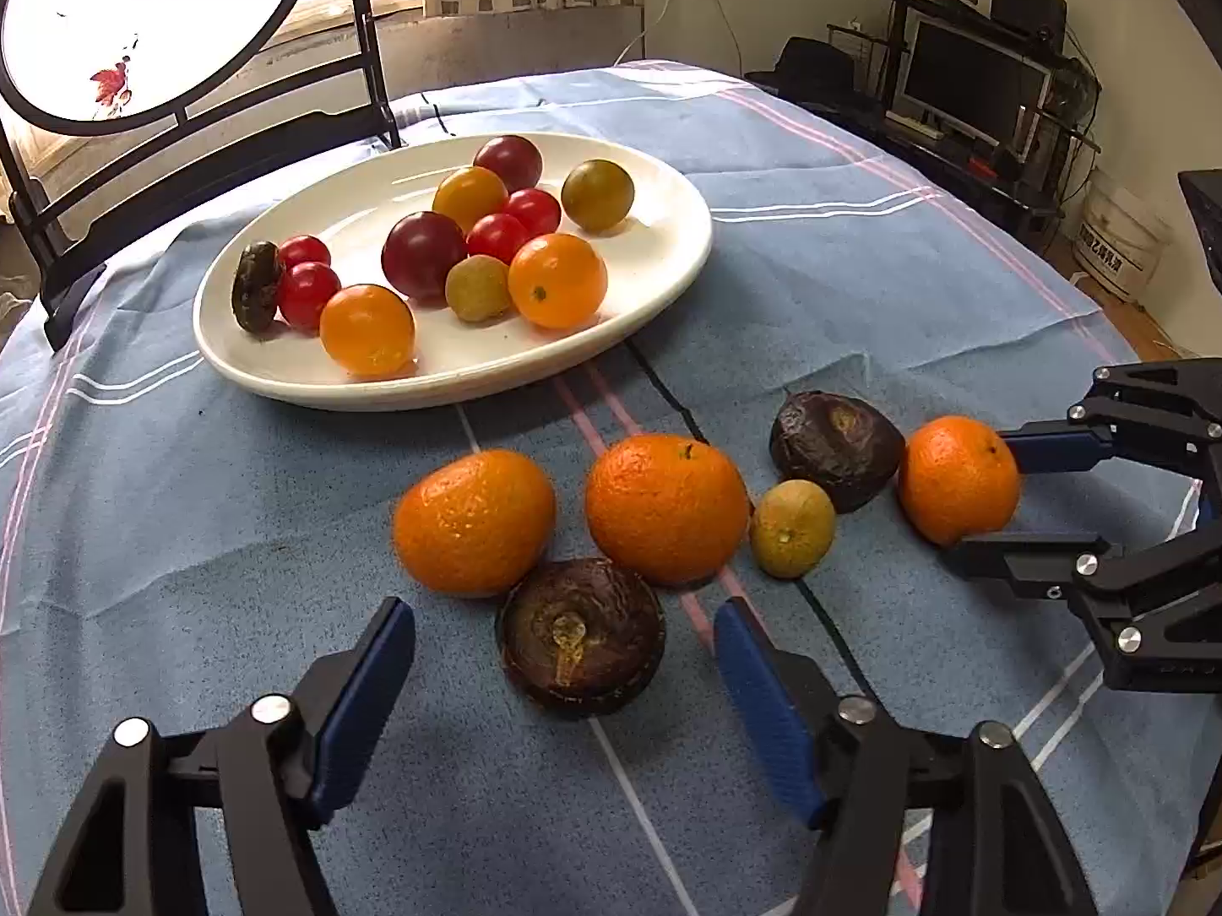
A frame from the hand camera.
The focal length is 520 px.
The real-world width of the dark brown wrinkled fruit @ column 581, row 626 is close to four centimetres.
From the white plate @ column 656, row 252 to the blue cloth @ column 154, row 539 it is twenty-five centimetres.
